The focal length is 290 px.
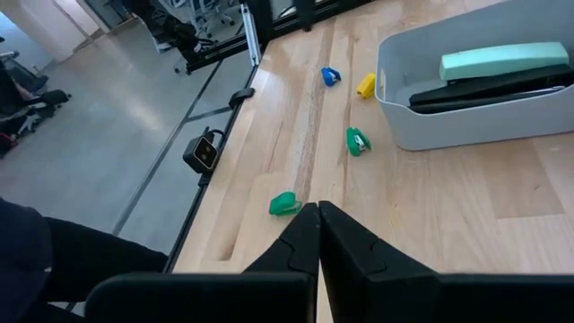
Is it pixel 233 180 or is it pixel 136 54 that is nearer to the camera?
pixel 233 180

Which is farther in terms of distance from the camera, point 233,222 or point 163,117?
point 163,117

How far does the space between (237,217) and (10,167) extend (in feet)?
17.671

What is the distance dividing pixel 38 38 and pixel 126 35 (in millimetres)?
1326

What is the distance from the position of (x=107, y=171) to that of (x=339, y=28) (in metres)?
2.791

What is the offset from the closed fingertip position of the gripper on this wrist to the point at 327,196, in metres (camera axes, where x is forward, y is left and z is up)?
(0.240, -0.037, -0.022)

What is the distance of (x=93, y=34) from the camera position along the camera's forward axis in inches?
200.90

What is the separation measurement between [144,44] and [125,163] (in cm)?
344.3

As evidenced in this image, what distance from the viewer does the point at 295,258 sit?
6.3 cm

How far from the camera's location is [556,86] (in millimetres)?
286

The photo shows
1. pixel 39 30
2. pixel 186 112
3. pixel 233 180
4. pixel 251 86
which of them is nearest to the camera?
pixel 233 180

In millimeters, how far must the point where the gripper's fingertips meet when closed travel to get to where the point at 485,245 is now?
212

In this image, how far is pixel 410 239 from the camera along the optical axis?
27.3cm

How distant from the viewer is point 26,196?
317.3 cm

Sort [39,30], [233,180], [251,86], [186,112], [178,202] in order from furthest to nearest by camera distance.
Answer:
1. [39,30]
2. [186,112]
3. [178,202]
4. [251,86]
5. [233,180]

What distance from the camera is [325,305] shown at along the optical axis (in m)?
0.269

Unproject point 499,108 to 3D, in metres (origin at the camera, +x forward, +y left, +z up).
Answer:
(0.261, -0.193, 0.049)

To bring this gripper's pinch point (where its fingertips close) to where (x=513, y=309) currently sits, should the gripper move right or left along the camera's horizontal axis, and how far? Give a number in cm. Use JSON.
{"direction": "right", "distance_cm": 1.7}

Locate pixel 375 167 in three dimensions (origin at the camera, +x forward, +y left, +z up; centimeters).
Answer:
(34.5, -10.4, -0.6)

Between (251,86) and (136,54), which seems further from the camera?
(136,54)

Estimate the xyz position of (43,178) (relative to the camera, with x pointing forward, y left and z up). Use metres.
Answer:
(3.323, 2.847, -0.187)

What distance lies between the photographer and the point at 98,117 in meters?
3.813

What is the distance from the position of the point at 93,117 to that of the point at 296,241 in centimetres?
467.2

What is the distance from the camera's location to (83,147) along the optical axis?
3.386 meters

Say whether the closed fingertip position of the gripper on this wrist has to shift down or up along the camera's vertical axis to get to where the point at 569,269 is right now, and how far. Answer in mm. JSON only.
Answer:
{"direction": "down", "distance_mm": 60}

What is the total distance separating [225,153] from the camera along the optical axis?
1.654 ft

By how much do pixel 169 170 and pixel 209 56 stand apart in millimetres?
1612
